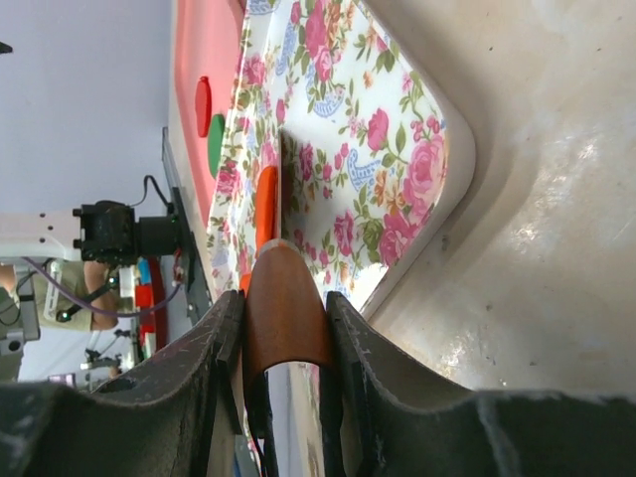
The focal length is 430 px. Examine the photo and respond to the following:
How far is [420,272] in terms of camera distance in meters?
0.156

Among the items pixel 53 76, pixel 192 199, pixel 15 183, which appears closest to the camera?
pixel 192 199

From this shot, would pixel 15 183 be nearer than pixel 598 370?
No

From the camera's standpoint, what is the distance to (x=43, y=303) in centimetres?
98.4

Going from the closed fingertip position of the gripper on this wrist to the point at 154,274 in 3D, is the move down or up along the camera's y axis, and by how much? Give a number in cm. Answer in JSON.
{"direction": "down", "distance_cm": 6.3}

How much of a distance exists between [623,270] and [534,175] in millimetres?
31

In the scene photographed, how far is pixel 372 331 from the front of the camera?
4.26 inches

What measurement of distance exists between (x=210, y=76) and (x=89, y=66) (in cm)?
45.7

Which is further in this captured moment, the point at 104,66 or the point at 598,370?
the point at 104,66

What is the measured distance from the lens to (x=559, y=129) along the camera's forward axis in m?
0.106

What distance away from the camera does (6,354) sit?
0.955 m

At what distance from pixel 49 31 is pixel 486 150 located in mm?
826

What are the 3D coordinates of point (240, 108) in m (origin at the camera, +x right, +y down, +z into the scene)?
(-0.058, -0.097, 0.320)

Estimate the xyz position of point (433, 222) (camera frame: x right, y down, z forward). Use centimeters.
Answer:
(3.4, -0.5, 13.0)

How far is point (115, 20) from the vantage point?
2.382 feet

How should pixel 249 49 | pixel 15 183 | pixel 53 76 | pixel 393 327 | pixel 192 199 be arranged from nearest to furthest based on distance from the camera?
pixel 393 327, pixel 249 49, pixel 192 199, pixel 53 76, pixel 15 183

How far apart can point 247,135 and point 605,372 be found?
281mm

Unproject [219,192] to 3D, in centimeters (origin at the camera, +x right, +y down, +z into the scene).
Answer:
(-8.9, -4.1, 38.3)

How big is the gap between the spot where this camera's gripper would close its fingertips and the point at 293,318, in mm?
33

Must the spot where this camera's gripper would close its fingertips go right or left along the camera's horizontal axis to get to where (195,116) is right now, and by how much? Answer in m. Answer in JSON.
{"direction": "left", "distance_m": 0.142}

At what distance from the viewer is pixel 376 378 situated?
77mm

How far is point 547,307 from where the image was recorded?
0.366 ft

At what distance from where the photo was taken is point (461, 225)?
0.449ft

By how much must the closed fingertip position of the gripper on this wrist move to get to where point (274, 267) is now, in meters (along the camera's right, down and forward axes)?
(-0.004, -0.012, -0.004)

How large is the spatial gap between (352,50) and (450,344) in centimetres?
12.6

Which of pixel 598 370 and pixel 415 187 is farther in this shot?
pixel 415 187

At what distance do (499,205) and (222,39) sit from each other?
34.8 centimetres
